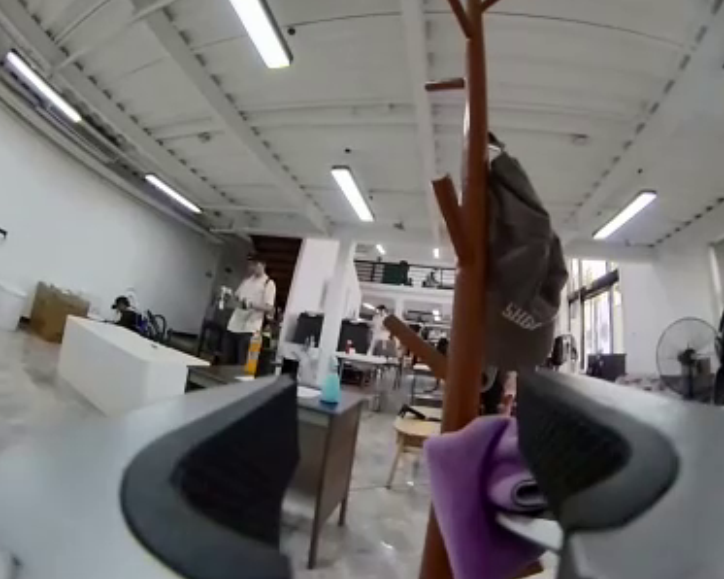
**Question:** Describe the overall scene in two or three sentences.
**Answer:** A gripper with dark, curved fingers is close to a brown wooden coat rack, with a purple cloth between its jaws and a dark cap hanging higher up. Behind it is a large, white-walled indoor workspace with desks, a fan and a person standing on the left. The ceiling is white with exposed beams and long light fixtures.

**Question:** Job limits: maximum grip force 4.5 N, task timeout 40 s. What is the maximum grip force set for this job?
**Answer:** 4.5 N

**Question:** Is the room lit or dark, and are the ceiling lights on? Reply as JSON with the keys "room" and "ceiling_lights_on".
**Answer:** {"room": "lit", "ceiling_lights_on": true}

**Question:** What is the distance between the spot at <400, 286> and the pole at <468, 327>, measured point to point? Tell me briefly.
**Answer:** Between the spot at <400, 286> and the pole at <468, 327>, the distance is 4.37 m.

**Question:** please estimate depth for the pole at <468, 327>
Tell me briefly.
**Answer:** The pole at <468, 327> appears at a camera distance of 0.26 m.

